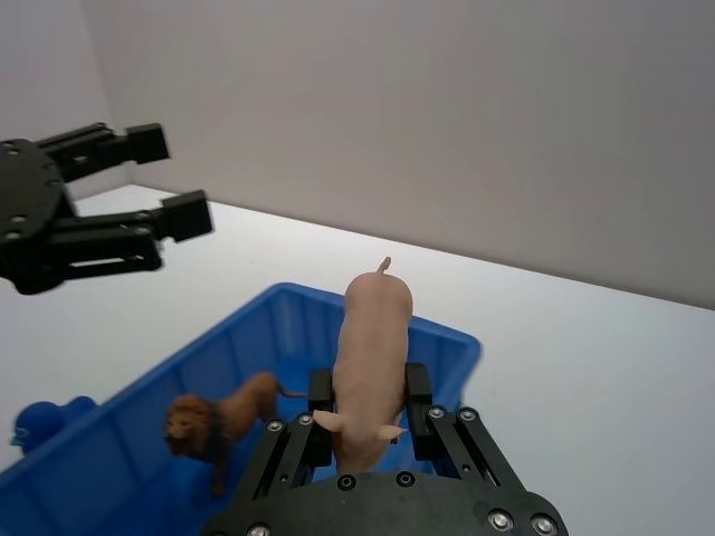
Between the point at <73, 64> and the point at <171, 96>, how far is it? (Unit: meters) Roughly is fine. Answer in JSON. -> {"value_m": 0.16}
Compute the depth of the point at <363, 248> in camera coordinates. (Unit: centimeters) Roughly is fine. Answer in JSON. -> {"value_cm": 59}
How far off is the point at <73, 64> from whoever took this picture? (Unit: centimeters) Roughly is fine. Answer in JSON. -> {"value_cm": 69}
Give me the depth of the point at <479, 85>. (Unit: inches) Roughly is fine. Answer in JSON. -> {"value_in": 18}
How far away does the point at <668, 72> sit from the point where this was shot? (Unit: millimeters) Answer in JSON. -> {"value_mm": 380}
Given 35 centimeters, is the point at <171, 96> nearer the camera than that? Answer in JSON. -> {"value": false}
